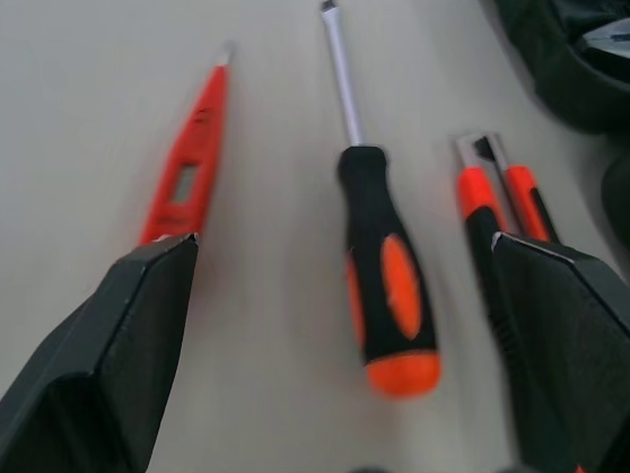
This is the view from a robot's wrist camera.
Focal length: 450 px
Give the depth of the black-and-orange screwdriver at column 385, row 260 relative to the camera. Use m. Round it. ~0.14 metres.
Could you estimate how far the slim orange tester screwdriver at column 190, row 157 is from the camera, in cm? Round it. ~17 centimetres.
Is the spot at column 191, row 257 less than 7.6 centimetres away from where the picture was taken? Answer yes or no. No.
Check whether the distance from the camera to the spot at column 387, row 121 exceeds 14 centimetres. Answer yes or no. Yes.
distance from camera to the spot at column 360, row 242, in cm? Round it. ~15 centimetres.
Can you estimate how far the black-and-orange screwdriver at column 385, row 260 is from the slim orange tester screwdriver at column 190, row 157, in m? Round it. ~0.08 metres.
